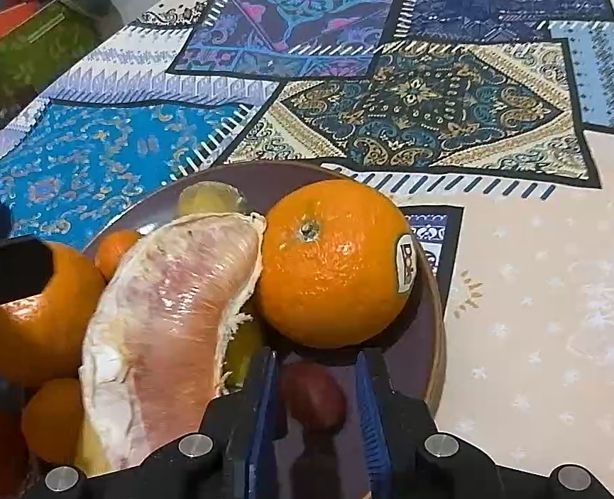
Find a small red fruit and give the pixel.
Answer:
(314,399)

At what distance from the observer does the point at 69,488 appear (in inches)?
2.40

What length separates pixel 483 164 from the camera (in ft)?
0.747

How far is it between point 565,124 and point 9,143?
0.515 m

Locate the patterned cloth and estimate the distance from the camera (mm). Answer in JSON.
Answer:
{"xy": [609, 283], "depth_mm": 158}

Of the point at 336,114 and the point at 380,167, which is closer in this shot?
the point at 380,167

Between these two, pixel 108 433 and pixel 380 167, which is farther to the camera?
pixel 380 167

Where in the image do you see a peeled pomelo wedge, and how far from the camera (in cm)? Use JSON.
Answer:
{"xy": [170, 326], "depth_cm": 13.1}

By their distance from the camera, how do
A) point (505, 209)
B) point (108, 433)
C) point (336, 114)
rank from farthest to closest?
point (336, 114), point (505, 209), point (108, 433)

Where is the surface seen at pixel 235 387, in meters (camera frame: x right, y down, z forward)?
(-0.023, 0.044, 0.136)

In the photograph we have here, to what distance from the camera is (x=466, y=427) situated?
0.469 ft

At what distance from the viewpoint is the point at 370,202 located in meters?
0.150

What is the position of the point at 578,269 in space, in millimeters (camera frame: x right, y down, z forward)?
(120, 8, 168)

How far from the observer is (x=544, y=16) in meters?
0.309

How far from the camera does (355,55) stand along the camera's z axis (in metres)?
0.360

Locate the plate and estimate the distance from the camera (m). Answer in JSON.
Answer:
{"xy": [434, 348], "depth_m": 0.146}

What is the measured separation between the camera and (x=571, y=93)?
0.261m

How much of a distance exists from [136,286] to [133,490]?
80mm

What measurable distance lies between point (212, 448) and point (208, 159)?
0.249 m

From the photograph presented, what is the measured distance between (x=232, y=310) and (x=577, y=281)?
143 mm

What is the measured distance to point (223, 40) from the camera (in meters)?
0.399
